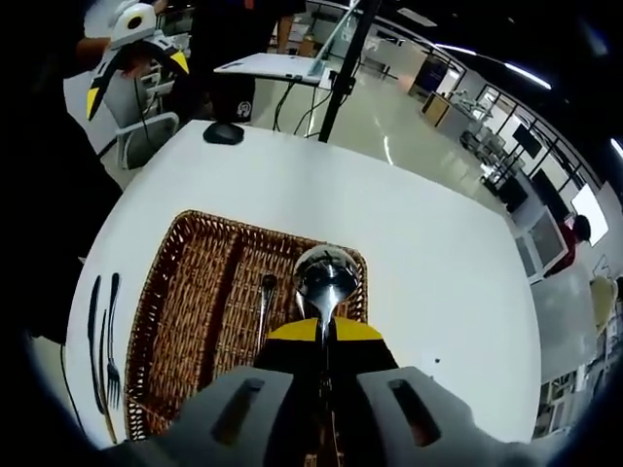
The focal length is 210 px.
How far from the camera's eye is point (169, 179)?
300 mm

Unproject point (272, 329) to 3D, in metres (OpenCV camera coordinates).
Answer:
(-0.060, 0.121, 0.214)

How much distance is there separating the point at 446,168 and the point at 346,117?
1782 millimetres

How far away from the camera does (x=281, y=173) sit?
0.383m

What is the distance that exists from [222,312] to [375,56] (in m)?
7.237

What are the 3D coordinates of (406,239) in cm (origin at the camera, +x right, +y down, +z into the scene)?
(15.9, 2.6, 37.1)

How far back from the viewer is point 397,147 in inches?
103.29

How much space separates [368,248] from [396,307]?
0.356 feet

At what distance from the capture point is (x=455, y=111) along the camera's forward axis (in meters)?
3.389

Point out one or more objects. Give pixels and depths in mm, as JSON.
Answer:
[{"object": "laptop", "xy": [273, 67], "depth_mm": 394}, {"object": "tray", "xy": [185, 292], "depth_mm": 206}, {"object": "black mouse", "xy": [223, 133], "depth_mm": 382}]

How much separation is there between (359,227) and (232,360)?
0.938 ft

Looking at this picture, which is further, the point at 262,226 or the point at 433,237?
the point at 433,237

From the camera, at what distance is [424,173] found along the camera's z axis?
2424mm

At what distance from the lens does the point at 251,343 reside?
198 millimetres

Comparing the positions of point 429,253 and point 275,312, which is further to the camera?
point 429,253

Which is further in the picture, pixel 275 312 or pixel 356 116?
pixel 356 116

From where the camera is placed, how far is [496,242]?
49.4cm

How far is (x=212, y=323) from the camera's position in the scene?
0.640 ft
